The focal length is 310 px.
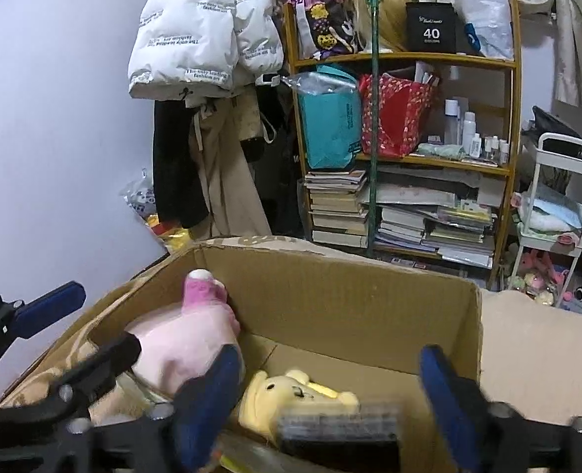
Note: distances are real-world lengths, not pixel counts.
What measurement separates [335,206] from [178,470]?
1000 millimetres

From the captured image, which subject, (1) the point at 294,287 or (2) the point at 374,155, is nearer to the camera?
(1) the point at 294,287

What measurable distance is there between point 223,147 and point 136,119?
419 millimetres

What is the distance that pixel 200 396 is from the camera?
7.8 centimetres

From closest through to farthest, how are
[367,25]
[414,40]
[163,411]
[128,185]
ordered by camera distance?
[163,411], [414,40], [367,25], [128,185]

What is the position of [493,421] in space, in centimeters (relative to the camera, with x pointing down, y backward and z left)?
(4.7, -5.5, -5.1)

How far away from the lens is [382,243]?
100.4cm

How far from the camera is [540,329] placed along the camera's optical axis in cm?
24.5

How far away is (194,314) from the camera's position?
0.23 meters

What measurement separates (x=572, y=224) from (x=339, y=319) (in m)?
0.76

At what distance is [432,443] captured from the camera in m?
0.17

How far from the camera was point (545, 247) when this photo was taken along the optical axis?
59.1cm

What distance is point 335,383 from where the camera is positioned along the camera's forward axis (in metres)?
0.24

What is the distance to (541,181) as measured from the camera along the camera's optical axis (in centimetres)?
72.0

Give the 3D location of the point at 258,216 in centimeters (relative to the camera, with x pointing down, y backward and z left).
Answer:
(-7.3, -110.5, 11.8)

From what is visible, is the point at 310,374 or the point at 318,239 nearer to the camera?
the point at 310,374

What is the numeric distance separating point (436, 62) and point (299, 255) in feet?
2.78

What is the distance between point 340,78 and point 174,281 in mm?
801

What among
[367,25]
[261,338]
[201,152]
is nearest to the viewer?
[261,338]

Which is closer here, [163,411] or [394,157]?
[163,411]

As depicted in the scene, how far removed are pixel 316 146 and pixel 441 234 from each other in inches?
19.67

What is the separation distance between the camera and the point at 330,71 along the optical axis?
83.2 centimetres

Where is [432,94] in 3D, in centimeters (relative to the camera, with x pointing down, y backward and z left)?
(-44.9, -79.3, -41.3)
